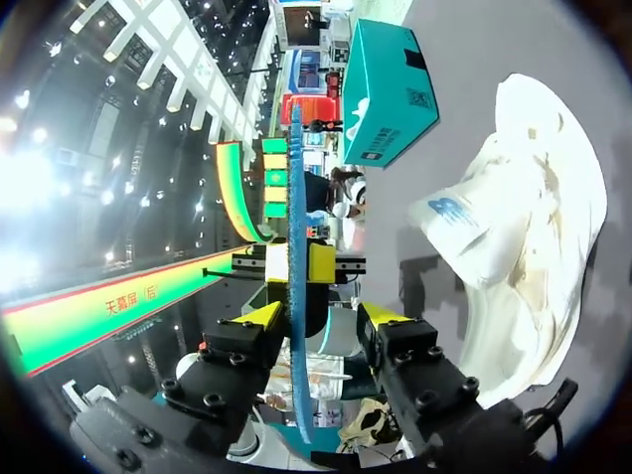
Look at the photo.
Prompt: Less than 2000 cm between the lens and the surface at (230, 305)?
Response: Yes

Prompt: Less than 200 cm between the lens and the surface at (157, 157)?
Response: No

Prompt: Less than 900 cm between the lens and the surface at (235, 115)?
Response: Yes

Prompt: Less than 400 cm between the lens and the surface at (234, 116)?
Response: No

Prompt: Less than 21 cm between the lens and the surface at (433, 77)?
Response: No

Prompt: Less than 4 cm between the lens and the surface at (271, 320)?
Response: No

